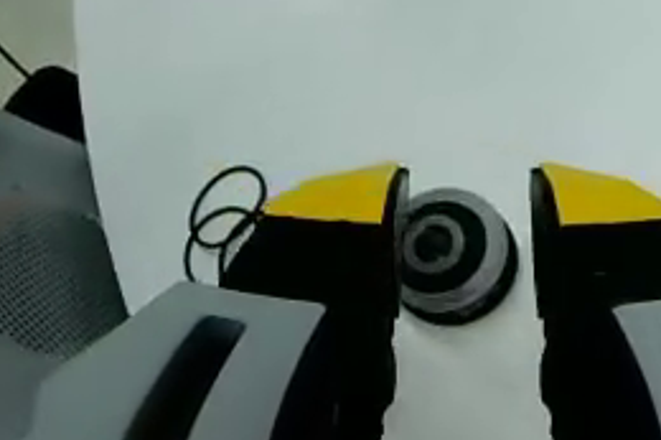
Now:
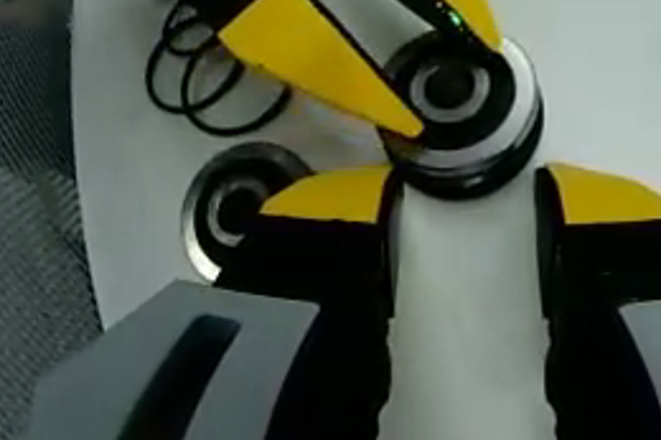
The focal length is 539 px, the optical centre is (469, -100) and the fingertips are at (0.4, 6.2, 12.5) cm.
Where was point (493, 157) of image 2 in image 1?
[474, 300]
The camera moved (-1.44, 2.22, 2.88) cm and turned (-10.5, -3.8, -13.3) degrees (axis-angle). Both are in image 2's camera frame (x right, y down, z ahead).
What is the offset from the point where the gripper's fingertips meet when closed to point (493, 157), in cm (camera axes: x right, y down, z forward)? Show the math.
Match in image 1: (474, 300)
Lens distortion: too large to triangulate
Depth ≈ 11.4 cm
Right of the camera ≈ 0.5 cm
Down from the camera ≈ 5.9 cm
Offset = (right, down, depth) − fingertips = (0.5, 5.9, 11.4) − (0.4, 6.2, 12.5) = (0.1, -0.3, -1.1) cm
Between the fingers? yes
